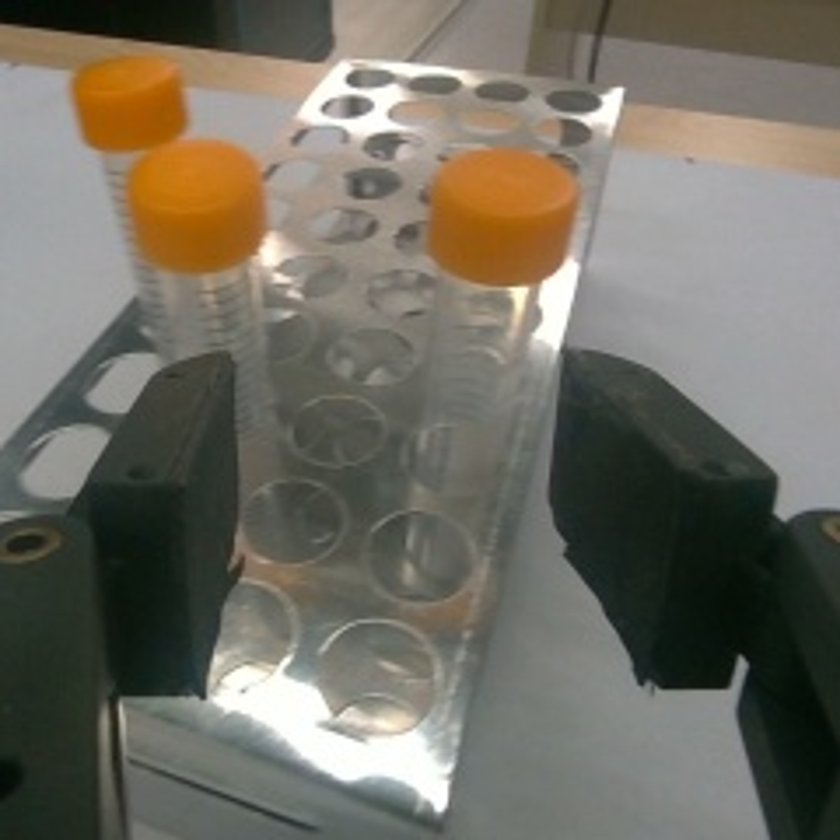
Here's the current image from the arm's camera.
Looking at the picture, what's the actual width of the orange screw cap at pixel <197, 190>?
0.8 in
For this image, determine the depth of the orange screw cap at pixel <197, 190>.
a) 2.6 in
b) 1.5 in
c) 4.4 in
d) 7.5 in
c
